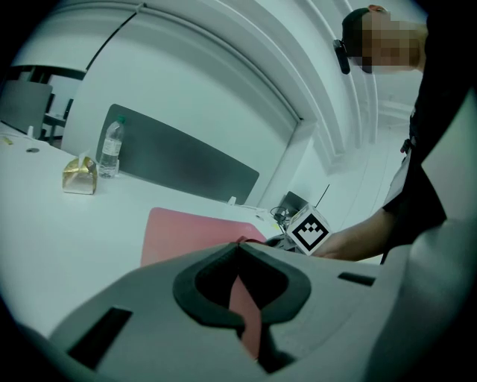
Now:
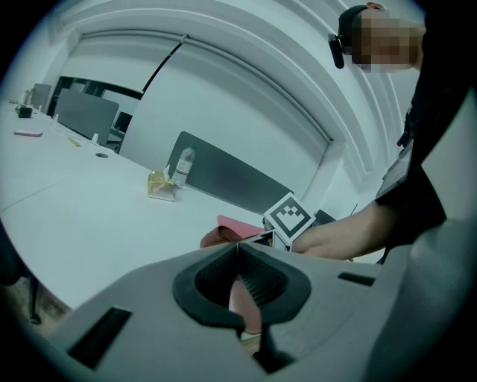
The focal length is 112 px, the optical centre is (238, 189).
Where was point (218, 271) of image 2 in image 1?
on the gripper
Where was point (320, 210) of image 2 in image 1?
[289, 192]
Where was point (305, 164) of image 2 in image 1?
[273, 144]
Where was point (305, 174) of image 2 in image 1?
[273, 155]
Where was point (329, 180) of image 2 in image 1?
[299, 160]
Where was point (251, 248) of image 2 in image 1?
on the gripper
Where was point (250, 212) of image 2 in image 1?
[203, 199]
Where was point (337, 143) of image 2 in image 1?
[308, 123]
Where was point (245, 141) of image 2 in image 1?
[201, 116]
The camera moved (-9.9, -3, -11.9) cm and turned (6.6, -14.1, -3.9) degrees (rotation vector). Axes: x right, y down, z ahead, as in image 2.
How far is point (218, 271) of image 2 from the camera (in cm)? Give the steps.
Same point in image 1: it moves with the camera, so can't triangulate
Estimated depth ≈ 7.5 cm
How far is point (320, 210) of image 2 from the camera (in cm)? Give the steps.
Same point in image 1: (289, 192)
Lens distortion: too large to triangulate
Estimated depth ≈ 93.4 cm
